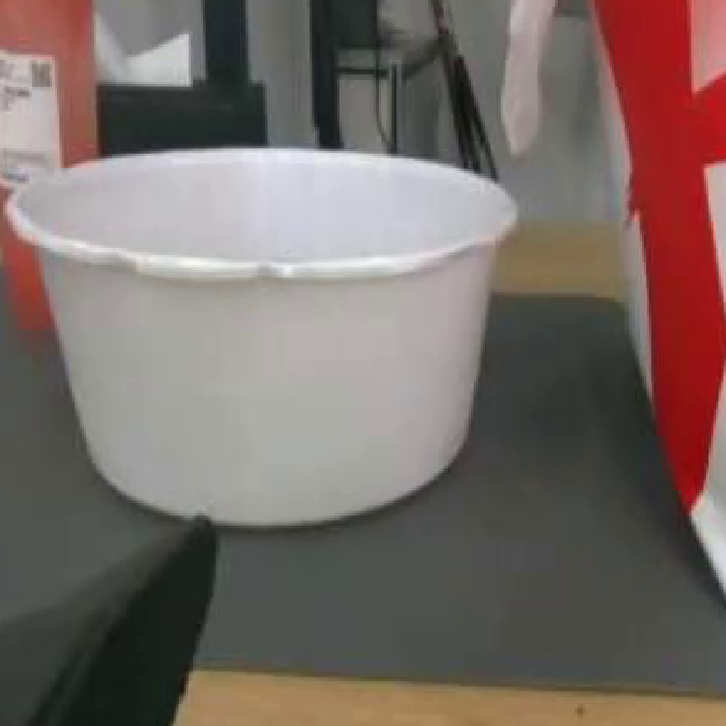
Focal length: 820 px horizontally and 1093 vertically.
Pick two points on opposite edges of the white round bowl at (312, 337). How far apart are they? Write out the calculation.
True size ~ 17.9 cm
Opposite edges: (57, 337), (483, 337)
Size in the image = 483 - 57 = 426 px
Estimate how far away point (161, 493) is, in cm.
34.1
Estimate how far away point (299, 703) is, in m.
0.265
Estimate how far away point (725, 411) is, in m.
0.306
